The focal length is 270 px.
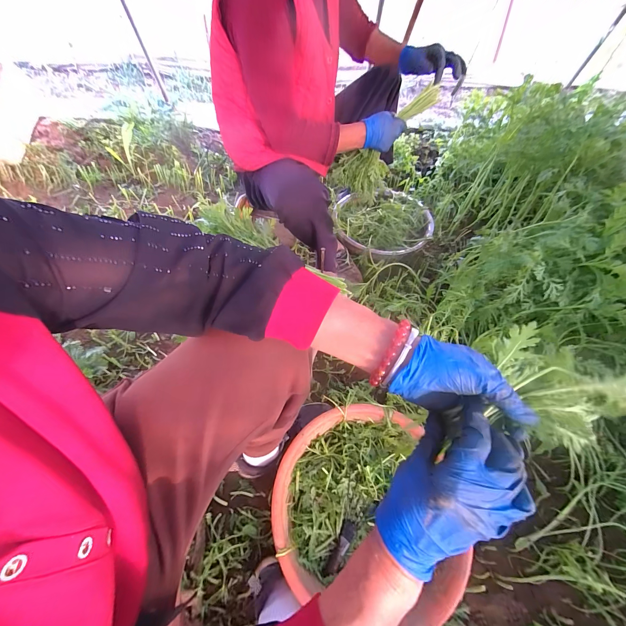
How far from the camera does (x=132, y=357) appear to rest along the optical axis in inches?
31.57

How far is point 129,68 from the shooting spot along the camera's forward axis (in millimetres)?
1953

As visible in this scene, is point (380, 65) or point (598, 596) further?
point (380, 65)

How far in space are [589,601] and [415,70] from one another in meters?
1.25

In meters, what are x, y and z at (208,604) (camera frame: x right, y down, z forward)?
(-0.196, 0.555, 0.511)

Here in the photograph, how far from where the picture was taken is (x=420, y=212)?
1021 millimetres

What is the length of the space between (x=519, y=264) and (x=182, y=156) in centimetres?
142.2

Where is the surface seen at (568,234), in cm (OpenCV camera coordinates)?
(56.2, -17.1, 60.0)

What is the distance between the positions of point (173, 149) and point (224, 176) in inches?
10.97

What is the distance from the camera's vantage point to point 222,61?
0.64 meters

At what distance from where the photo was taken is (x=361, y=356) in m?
0.26

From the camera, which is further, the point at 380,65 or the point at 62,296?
the point at 380,65

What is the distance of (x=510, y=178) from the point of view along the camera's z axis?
102.0cm

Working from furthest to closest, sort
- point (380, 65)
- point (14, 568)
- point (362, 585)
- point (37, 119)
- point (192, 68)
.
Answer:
point (192, 68) → point (37, 119) → point (380, 65) → point (362, 585) → point (14, 568)

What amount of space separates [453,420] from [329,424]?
1.286 ft

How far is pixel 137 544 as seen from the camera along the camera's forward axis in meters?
0.24

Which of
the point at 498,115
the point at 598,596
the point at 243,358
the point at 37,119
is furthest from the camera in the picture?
the point at 37,119

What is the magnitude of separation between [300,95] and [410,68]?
0.997 feet

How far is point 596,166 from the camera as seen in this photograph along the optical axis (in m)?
0.78

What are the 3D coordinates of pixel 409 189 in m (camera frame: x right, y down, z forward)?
(0.426, -0.538, 1.201)

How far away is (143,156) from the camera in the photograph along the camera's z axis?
1.25 metres

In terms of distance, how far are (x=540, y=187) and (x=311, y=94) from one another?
76.6 cm

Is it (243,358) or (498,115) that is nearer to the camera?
(243,358)
